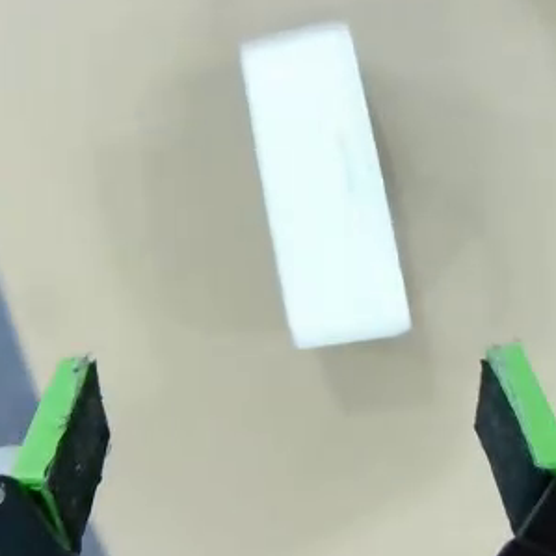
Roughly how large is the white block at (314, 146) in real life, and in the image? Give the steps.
Real size ≈ 13.0 cm
Edges: (292, 31), (353, 342)
Size in the image = √((353 - 292)² + (342 - 31)²) = 317 px
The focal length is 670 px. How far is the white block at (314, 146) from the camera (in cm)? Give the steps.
Depth = focal length · real size / size in the image = 670 · 13.0 / 317 = 27.5 cm
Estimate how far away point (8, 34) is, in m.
0.373
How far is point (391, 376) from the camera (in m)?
0.324
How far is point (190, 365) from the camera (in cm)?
33.6
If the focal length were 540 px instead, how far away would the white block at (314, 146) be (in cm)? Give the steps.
Depth = focal length · real size / size in the image = 540 · 13.0 / 317 = 22.1 cm
